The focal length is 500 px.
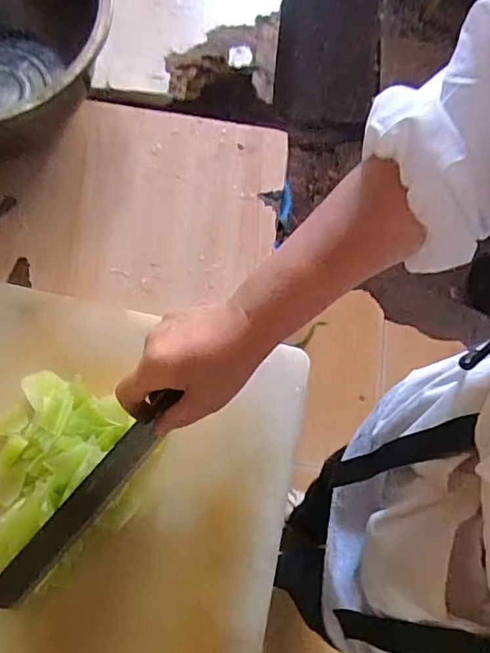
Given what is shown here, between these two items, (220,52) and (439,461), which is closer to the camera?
(439,461)

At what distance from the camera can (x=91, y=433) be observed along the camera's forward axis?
39.8 cm

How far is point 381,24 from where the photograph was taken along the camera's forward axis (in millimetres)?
2094

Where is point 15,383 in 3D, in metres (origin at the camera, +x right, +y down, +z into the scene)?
(-0.226, 0.056, 0.459)

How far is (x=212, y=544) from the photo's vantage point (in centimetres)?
41.6

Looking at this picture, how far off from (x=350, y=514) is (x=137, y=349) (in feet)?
1.15

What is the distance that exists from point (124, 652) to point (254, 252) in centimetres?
40.1

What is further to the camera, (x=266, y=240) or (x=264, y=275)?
(x=266, y=240)

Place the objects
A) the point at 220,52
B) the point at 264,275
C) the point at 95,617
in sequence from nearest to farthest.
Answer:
the point at 264,275 → the point at 95,617 → the point at 220,52

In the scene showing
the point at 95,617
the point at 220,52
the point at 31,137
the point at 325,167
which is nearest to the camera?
the point at 95,617

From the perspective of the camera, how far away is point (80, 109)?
56.1cm

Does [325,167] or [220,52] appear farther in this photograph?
[325,167]

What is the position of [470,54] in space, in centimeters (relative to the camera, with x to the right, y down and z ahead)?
(11.1, -13.4, 31.0)

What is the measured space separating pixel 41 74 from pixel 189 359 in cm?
45.0

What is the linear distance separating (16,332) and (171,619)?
0.31 metres

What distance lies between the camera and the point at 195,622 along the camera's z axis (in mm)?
394

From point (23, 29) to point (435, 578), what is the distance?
2.230 ft

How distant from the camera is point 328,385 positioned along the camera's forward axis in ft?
4.16

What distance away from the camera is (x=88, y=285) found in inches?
19.33

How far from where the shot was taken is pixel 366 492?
585mm

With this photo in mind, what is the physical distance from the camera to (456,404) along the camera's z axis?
0.41m

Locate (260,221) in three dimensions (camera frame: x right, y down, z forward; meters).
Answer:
(0.010, -0.101, 0.558)

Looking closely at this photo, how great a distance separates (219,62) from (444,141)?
409 mm
